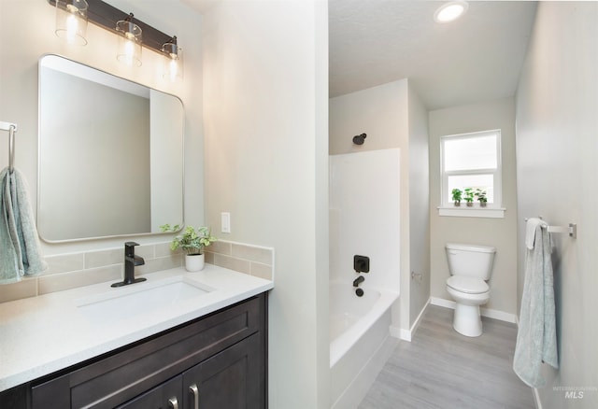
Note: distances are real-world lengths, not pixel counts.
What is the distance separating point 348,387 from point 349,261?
4.15ft

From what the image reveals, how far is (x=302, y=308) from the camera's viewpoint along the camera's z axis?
1.19m

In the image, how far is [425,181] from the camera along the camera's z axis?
9.68 ft

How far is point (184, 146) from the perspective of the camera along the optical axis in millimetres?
1593

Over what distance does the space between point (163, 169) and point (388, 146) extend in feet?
6.50

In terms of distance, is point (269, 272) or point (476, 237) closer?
point (269, 272)

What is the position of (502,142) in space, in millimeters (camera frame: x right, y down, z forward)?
(2280, -697, 2818)

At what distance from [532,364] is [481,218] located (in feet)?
7.23

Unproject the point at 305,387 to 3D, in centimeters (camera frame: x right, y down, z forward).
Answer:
(3, 86, 119)

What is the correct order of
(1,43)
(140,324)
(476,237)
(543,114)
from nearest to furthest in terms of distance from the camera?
(140,324)
(1,43)
(543,114)
(476,237)

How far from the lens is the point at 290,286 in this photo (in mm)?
1234

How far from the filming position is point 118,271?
4.23 ft

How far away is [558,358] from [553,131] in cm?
100

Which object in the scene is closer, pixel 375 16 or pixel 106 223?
pixel 106 223

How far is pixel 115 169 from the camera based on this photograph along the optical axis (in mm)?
1310

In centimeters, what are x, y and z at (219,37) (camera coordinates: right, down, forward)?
(-50, -104, 156)

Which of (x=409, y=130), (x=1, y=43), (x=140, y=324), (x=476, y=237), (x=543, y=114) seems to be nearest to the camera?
(x=140, y=324)

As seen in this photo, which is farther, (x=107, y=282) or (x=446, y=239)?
(x=446, y=239)

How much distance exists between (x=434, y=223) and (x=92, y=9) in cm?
354

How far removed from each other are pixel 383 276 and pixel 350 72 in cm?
197

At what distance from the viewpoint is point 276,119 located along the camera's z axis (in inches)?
49.9

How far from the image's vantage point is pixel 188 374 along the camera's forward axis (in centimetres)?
94

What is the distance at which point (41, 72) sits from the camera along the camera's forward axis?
108 centimetres
